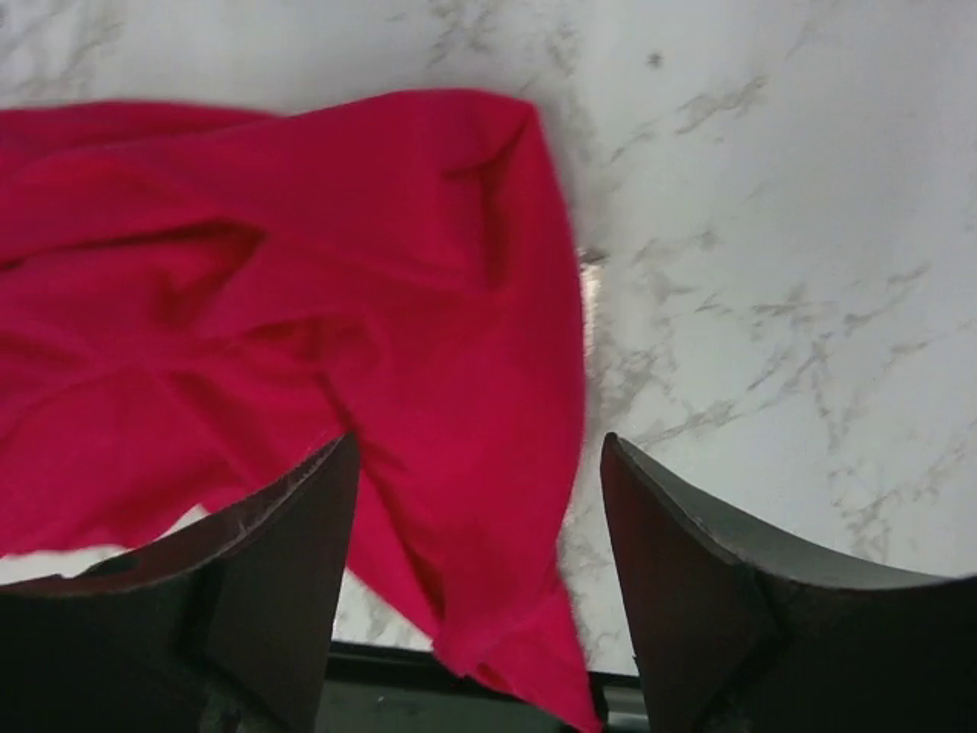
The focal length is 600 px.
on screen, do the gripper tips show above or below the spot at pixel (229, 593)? above
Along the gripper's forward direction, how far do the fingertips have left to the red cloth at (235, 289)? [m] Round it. 0.09 m
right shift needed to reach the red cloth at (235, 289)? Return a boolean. false
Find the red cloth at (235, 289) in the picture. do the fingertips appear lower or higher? lower
